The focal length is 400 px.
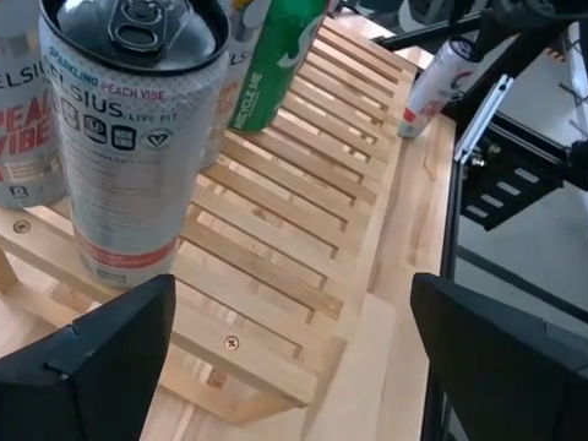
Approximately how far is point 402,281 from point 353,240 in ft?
0.803

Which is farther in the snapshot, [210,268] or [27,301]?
[27,301]

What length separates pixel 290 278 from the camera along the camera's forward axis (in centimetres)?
27.2

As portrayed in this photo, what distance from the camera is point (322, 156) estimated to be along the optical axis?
0.355m

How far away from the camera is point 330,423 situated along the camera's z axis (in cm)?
39.9

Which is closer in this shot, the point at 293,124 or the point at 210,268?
the point at 210,268

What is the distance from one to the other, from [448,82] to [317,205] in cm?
36.3

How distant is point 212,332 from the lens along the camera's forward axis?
23.1 cm

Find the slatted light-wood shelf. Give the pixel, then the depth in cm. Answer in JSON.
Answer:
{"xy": [294, 232], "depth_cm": 29.6}

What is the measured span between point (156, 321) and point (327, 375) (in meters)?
0.371

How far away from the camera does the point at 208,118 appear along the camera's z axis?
0.133 metres

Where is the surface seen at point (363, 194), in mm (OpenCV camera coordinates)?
(58, -23, 348)

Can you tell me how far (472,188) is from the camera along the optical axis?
82.1cm

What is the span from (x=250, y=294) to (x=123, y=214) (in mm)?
121

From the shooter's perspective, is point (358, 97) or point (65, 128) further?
point (358, 97)

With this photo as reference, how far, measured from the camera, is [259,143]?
32.6 cm

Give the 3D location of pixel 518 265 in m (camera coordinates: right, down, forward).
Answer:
(0.830, 0.167, 1.538)

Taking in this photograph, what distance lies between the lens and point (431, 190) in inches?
25.72
